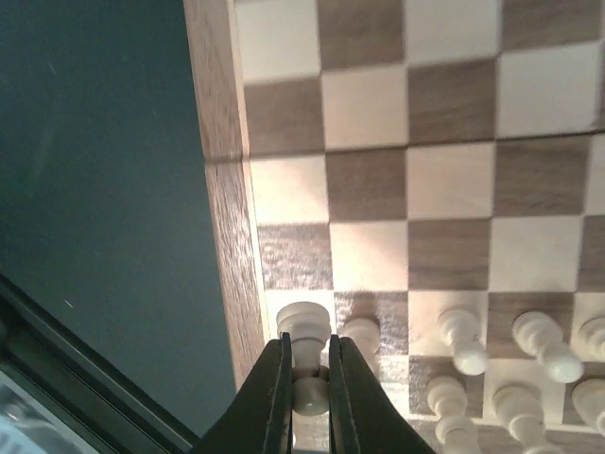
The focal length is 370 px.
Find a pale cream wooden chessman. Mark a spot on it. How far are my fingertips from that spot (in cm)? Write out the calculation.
Where the fingertips would meet: at (309, 356), depth ≈ 9.6 cm
Pale cream wooden chessman: at (517, 406), depth ≈ 14.4 cm
Ahead = object depth - fingertip depth = 14.4 - 9.6 = 4.8 cm
Right of the fingertips ≈ 8.3 cm
Down from the fingertips ≈ 3.7 cm
Straight-line distance = √(ahead² + right² + down²) = √(4.8² + 8.3² + 3.7²) = 10.3 cm
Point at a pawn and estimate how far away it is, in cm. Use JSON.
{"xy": [536, 333], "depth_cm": 13.4}
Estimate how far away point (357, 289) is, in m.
0.15
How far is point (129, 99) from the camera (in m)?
0.18
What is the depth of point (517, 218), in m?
0.14
